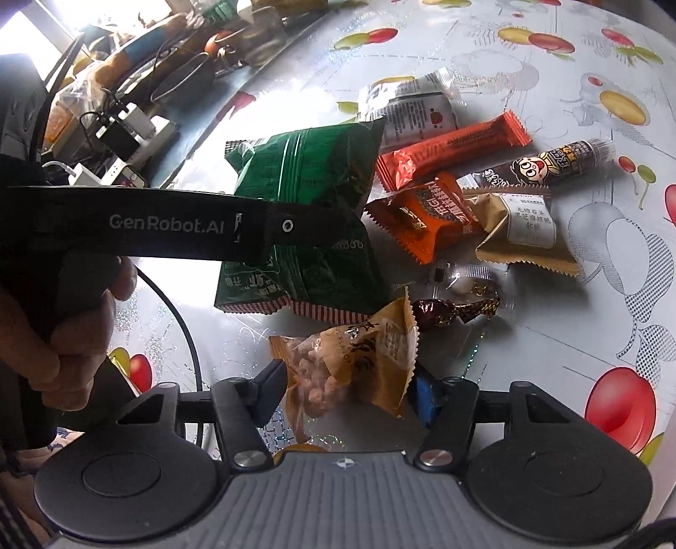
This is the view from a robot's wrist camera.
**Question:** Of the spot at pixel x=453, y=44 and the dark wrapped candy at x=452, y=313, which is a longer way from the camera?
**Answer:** the spot at pixel x=453, y=44

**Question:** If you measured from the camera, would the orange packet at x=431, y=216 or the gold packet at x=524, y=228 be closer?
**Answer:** the gold packet

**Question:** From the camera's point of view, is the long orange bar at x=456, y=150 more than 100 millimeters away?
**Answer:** yes

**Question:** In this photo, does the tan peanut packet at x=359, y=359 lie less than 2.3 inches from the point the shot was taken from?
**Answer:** no

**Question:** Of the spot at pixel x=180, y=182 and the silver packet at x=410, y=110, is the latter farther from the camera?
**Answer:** no

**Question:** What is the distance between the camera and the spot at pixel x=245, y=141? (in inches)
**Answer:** 6.8 inches

